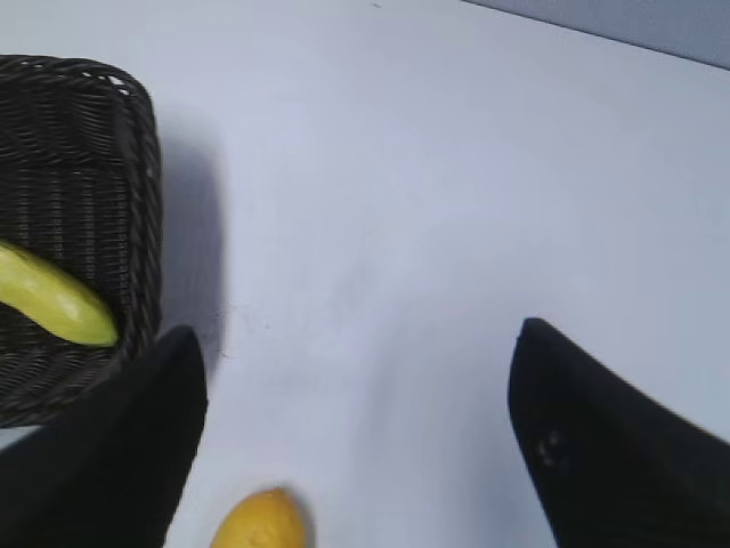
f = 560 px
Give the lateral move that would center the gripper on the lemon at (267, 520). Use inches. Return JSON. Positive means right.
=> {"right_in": -2.2}
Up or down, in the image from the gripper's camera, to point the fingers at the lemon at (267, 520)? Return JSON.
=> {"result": "down"}
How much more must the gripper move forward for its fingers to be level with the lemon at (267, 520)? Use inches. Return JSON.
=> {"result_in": 5.8}
